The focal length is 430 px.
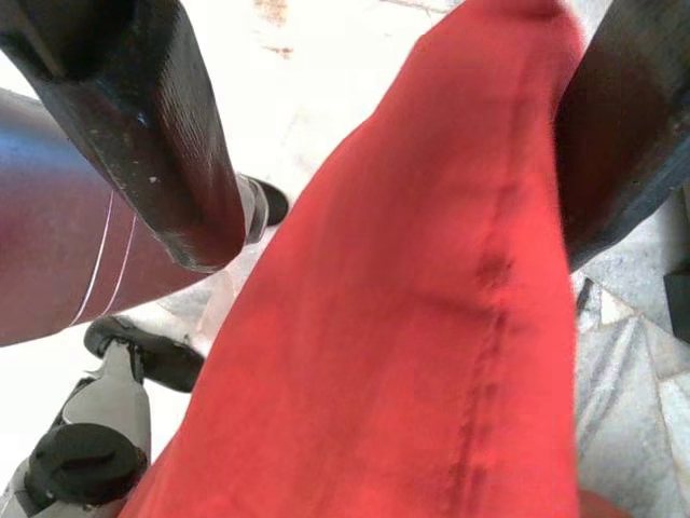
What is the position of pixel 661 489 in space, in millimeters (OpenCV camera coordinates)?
(589, 426, 792)

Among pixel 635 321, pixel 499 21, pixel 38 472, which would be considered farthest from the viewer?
pixel 635 321

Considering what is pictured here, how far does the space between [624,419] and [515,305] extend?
2.969 ft

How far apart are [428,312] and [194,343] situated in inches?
25.20

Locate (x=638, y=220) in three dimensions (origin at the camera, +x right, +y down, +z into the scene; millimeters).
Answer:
(47, -7, 68)

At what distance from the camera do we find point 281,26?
63.0cm

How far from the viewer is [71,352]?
2.048 ft

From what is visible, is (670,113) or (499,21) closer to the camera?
(670,113)

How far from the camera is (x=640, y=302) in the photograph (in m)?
0.759

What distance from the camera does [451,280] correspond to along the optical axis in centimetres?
6.7

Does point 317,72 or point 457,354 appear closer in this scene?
point 457,354

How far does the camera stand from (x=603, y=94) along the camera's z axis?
64 mm

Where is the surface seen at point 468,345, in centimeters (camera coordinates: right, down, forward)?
(1.7, 1.2, 6.1)

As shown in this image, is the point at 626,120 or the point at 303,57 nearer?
the point at 626,120

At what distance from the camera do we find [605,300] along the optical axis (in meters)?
0.750

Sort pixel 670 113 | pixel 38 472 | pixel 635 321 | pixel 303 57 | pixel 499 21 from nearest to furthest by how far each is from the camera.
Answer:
1. pixel 670 113
2. pixel 499 21
3. pixel 38 472
4. pixel 303 57
5. pixel 635 321

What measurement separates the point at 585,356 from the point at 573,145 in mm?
809

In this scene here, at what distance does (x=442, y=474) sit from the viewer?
59mm

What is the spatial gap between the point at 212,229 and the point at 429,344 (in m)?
0.048

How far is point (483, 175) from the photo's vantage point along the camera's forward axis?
70mm

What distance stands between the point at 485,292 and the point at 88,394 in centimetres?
47.3

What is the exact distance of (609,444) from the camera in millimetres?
771

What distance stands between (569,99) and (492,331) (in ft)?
0.138
